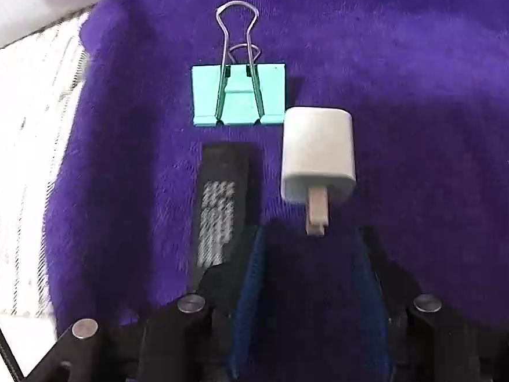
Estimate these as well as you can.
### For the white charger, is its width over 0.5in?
Yes.

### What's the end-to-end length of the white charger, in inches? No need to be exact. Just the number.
2

